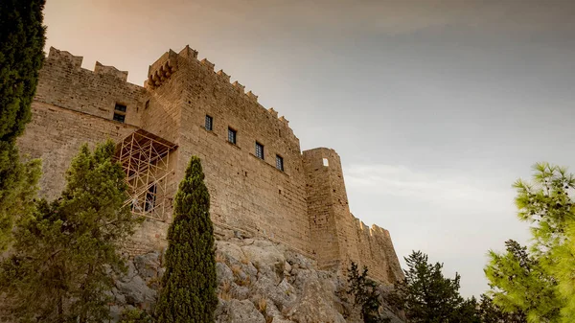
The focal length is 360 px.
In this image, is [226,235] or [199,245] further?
[226,235]

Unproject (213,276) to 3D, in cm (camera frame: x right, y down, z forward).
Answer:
(-182, 281, 892)

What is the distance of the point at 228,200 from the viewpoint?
14.5 meters

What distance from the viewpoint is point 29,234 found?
7.24 meters

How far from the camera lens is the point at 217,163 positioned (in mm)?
14914

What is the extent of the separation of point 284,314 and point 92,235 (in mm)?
5553

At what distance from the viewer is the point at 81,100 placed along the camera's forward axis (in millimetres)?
15031

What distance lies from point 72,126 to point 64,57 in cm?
383

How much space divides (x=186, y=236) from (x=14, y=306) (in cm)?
375

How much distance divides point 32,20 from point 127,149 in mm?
8440

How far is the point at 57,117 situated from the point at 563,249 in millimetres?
15837

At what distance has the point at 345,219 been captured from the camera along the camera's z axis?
61.6 ft

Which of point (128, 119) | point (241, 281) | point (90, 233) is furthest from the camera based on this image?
point (128, 119)

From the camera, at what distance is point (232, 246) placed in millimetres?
12211

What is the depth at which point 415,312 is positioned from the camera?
14164 mm

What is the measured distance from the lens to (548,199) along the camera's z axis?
25.9 ft

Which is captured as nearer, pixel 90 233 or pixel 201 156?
pixel 90 233

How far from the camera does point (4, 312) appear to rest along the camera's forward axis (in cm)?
769

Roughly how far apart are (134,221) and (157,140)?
17.6 ft

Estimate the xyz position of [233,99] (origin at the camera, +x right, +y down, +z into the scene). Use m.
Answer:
(-2.65, -3.05, 17.88)

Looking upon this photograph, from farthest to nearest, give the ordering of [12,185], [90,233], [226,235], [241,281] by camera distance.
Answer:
[226,235] → [241,281] → [90,233] → [12,185]

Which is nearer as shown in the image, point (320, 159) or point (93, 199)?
point (93, 199)

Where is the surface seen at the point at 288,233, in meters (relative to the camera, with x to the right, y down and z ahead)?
(0.07, 3.34, 16.94)
